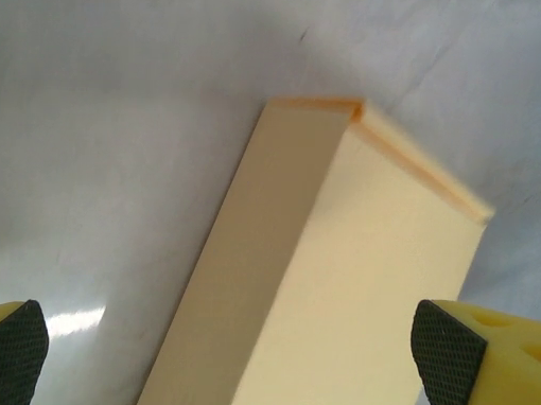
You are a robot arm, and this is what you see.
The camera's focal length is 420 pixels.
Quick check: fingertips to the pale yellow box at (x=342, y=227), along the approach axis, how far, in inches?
1.3 in or so.
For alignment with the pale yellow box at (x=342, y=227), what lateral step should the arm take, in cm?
Approximately 3.4 cm to the right.
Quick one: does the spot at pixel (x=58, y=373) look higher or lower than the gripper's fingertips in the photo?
The spot at pixel (x=58, y=373) is lower in the photo.
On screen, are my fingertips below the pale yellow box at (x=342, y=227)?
Yes.
